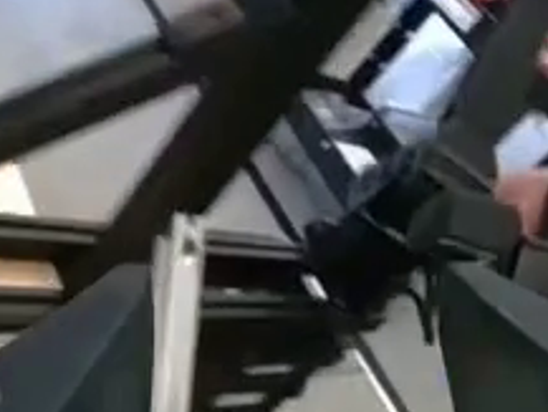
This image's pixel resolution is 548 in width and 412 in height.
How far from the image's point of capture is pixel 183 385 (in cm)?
42.2

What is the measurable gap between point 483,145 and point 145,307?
56.7cm

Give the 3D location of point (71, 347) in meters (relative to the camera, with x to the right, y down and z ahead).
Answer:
(-0.020, 0.014, 0.079)

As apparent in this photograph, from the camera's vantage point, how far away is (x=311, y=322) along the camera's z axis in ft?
2.074

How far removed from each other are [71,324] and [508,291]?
0.050 m

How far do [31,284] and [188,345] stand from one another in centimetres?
11.1

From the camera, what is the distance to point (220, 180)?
1.475 ft

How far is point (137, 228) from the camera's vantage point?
0.459m

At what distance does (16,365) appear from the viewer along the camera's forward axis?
0.075 meters

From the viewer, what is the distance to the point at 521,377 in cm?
8.5

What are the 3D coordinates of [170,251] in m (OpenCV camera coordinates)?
(-0.058, 0.025, 0.452)

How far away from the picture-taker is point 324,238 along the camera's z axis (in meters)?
0.685

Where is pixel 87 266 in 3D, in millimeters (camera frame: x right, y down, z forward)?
(-111, 35, 479)

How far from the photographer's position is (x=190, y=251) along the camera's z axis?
45.8 cm

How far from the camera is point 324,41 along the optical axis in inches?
16.54
